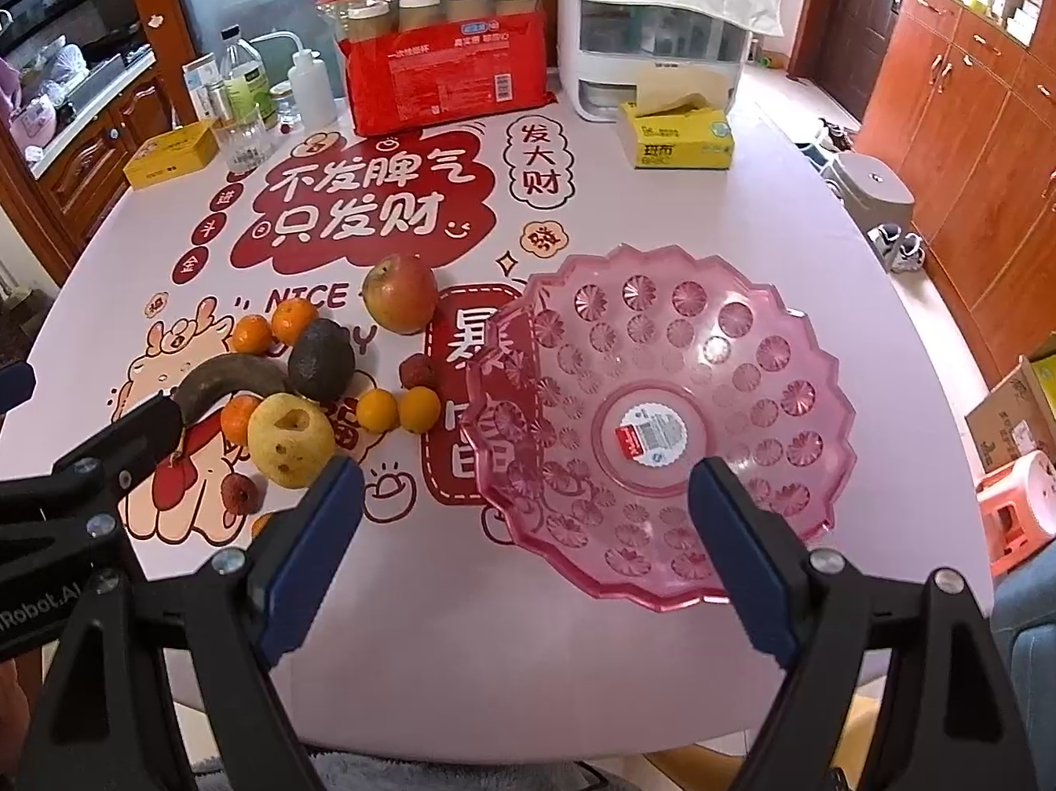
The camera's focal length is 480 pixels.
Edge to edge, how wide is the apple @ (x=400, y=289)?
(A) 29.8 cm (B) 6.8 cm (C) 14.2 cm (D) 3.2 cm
(B) 6.8 cm
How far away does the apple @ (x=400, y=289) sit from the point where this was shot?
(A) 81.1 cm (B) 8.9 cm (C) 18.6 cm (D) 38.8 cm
(D) 38.8 cm
